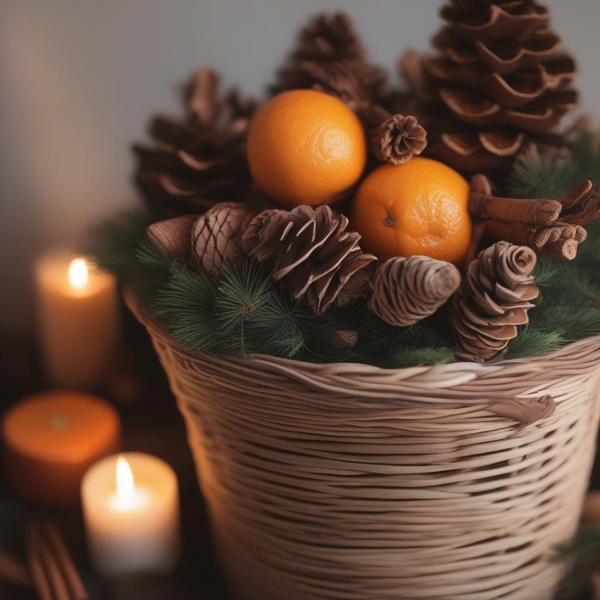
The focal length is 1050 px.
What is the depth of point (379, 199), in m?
0.60
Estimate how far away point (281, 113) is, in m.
0.61
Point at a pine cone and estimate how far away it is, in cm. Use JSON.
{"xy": [198, 151], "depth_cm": 72.8}
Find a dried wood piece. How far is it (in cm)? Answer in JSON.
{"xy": [537, 218], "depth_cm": 58.0}
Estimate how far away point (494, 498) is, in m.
0.61
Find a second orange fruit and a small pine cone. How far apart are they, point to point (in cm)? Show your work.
Second orange fruit: at (413, 211), depth ~ 59.2 cm
Small pine cone: at (310, 254), depth ~ 57.2 cm
Gap in the image plane ~ 6.3 cm
Depth gap = 59.2 - 57.2 = 2.0 cm
Straight-line distance = sqrt(gap in the image plane**2 + depth gap**2) = sqrt(6.3**2 + 2.0**2) = 6.6 cm
